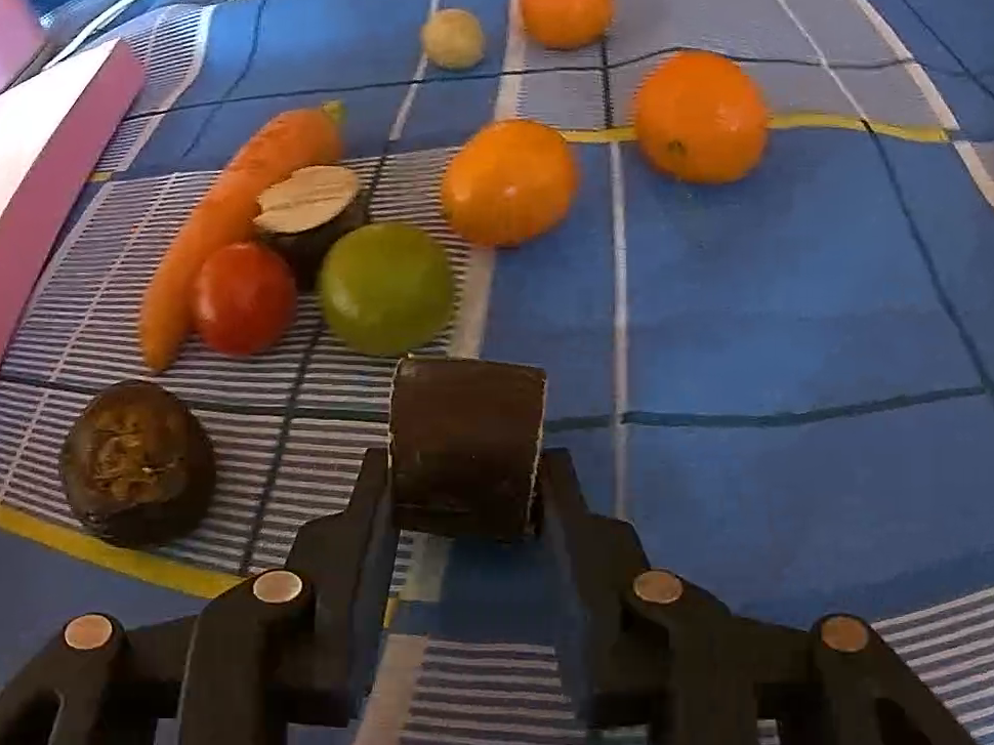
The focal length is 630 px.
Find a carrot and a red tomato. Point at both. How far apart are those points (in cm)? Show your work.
Carrot: pixel (234, 223), depth: about 17.4 cm
Red tomato: pixel (244, 298), depth: about 15.7 cm
Gap in the image plane: about 2.4 cm
Depth gap = 17.4 - 15.7 = 1.7 cm
Distance = sqrt(gap in the image plane^2 + depth gap^2) = sqrt(2.4^2 + 1.7^2) = 2.9 cm
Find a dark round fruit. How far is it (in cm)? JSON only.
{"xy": [138, 478], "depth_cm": 12.2}
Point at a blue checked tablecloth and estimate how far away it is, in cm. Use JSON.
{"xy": [838, 321], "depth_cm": 14.0}
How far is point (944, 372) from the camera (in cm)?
12.2
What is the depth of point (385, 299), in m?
0.146
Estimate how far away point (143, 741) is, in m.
0.061
